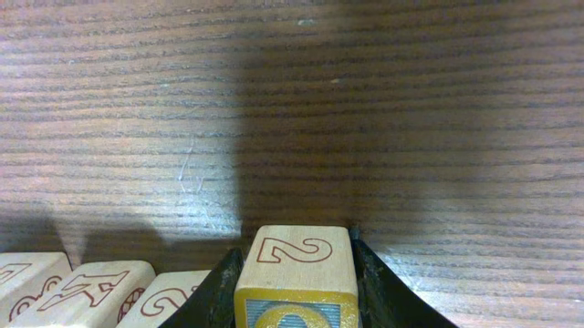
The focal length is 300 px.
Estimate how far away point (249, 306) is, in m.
0.074
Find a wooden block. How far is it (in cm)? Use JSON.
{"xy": [297, 283], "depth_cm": 7.4}
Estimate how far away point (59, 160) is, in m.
0.099
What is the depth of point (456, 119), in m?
0.082
